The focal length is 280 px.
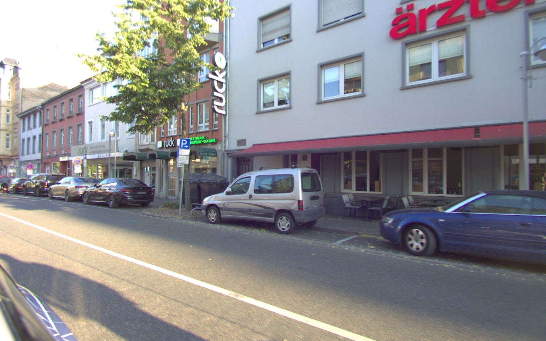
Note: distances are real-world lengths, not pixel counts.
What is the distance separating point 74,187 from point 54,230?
10.3m

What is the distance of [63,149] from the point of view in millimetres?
29526

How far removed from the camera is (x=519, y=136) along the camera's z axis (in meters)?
6.82

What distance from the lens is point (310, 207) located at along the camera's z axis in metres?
7.73

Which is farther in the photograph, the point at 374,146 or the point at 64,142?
the point at 64,142

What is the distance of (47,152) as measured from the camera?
32401 millimetres

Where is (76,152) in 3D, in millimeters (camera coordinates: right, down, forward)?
(-16513, -1444, 24401)

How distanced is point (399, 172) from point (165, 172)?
560 inches

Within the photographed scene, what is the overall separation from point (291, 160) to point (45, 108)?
3476 cm

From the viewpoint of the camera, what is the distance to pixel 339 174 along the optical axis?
11.5 m

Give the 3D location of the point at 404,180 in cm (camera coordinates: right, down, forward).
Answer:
(479, 36, 1004)

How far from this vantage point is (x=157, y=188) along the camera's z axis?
1904 centimetres

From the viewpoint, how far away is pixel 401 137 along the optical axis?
9.39 metres

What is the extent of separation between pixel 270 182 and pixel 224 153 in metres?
6.86

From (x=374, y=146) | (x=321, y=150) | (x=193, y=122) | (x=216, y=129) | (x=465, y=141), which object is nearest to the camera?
(x=465, y=141)

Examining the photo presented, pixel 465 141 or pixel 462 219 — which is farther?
pixel 465 141

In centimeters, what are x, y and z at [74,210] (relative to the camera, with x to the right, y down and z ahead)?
(-855, 175, 1251)

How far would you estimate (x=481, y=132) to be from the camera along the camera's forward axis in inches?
346

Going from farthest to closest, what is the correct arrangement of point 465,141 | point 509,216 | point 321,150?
1. point 321,150
2. point 465,141
3. point 509,216

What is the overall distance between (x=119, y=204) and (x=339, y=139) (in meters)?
10.3

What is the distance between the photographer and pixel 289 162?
1312 cm

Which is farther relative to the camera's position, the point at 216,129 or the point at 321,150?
the point at 216,129

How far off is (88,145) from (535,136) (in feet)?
87.4
